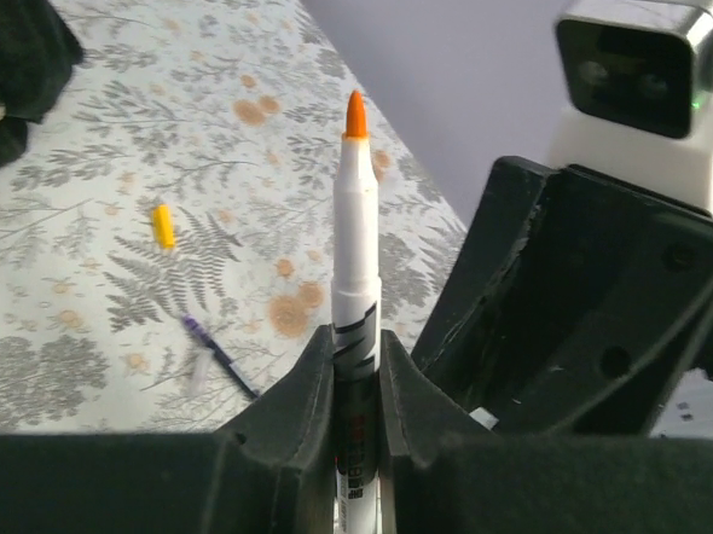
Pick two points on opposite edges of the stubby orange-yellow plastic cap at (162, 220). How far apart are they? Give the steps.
True size ≈ 4.4 cm
Edge pixels: (159, 204), (168, 249)
Size in pixels = √((168 - 159)² + (249 - 204)²) = 46 px
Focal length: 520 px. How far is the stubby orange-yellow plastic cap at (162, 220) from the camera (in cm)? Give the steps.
Distance from the camera = focal length × true size / size in pixels = 520 × 4.4 / 46 = 49.7 cm
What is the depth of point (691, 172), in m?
0.151
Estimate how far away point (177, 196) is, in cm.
50.8
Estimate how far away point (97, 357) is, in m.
0.396
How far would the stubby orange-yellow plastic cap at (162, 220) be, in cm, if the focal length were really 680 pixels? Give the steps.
Distance from the camera = focal length × true size / size in pixels = 680 × 4.4 / 46 = 65.0 cm
